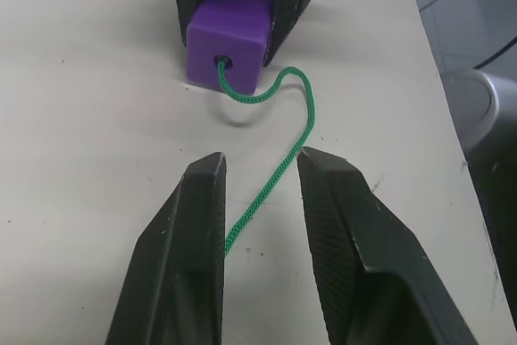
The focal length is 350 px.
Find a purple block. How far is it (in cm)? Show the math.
Pixel: (229, 23)
Edges: (186, 30), (265, 48)
Size in the image = sqrt((265 - 186)^2 + (48 - 30)^2) = 81 px
Real size ≈ 3.2 cm
Depth = focal length * real size / size in the image = 350 * 3.2 / 81 = 13.8 cm
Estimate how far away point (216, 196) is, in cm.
7.2
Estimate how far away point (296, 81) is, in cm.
16.5
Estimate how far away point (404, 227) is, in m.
0.065
